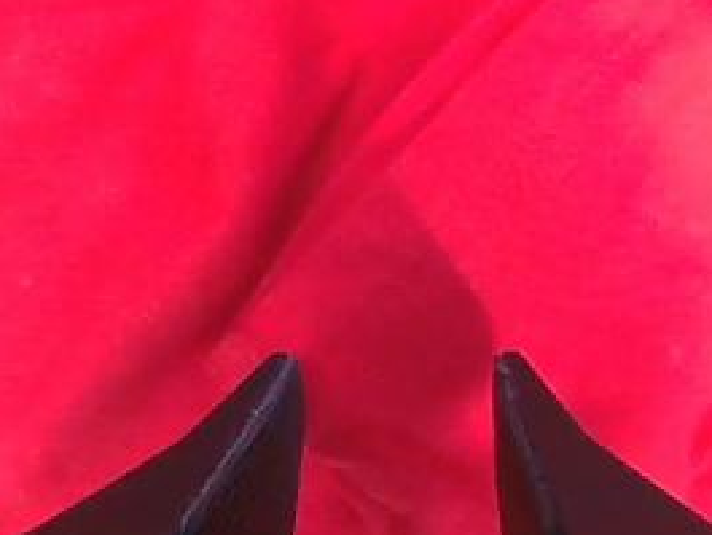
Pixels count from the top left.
Q1. Give the depth of the spot at (439, 259) relative to the camera. Give it in cm. Number only.
A1. 15.5

Q2. Distance of the spot at (648, 254) from the lens? Give it in cm. Number only.
A2. 15.5

Q3. Give the depth of the spot at (554, 189) relative to the camera. Give it in cm. Number only.
A3. 15.0

Q4. Can you tell how far the spot at (490, 208) is from the camera? Give it in cm. Number only.
A4. 15.1

Q5. Range to the spot at (210, 264)? Give it in cm. Number only.
A5. 15.6

Q6. Distance of the spot at (619, 391) from the lens? Give it in cm. Number only.
A6. 16.5

Q7. What's the distance from my viewpoint to the spot at (420, 162)? Give it in cm. Number only.
A7. 15.0

Q8. Estimate the real-world distance between the spot at (420, 162) and the spot at (439, 259). Give it in cm. Number only.
A8. 1.5

